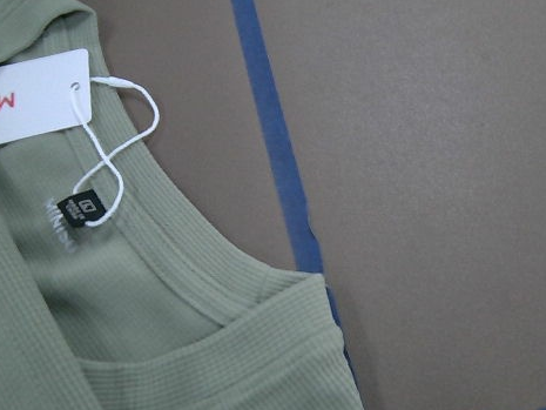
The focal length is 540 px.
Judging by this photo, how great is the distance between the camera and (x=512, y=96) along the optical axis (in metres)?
0.21

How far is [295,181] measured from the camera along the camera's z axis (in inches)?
8.26

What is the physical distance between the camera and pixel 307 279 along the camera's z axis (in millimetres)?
188

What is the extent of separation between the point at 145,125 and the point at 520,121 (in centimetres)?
15.1

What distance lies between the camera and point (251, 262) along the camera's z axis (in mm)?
197

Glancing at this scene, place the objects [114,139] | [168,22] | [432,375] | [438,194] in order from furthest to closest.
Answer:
[168,22] > [114,139] > [438,194] > [432,375]

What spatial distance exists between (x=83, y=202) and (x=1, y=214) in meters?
0.04

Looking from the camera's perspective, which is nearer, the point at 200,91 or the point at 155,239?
the point at 155,239

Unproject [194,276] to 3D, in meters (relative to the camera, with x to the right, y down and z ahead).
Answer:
(-0.029, 0.026, 0.197)

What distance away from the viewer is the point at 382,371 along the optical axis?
175 mm

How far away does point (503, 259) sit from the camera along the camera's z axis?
18.7 cm

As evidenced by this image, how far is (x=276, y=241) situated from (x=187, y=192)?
0.04 m

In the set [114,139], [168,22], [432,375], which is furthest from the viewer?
[168,22]

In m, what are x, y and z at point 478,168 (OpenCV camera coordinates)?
(0.077, -0.014, 0.203)

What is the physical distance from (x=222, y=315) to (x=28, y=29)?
16.5cm

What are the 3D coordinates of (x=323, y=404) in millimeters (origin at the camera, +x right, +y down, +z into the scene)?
(16, 63, 167)

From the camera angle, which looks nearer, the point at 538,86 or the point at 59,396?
the point at 59,396

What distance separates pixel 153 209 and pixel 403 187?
0.314 feet

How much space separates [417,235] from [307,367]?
0.06 m

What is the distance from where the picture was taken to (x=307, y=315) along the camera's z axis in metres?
0.18

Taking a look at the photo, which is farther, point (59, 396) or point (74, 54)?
point (74, 54)

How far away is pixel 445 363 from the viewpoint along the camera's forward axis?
17.4 centimetres

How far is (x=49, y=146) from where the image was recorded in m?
0.23
